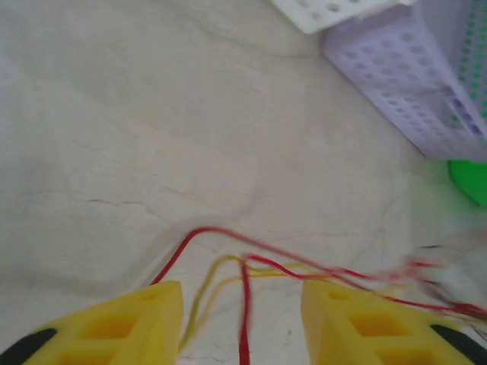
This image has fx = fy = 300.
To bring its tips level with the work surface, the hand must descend 9.4cm.
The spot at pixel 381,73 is 3.5cm above the work surface.
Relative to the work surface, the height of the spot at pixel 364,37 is 4.4cm.
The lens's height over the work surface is 16.8cm.
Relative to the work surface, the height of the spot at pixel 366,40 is 4.3cm.
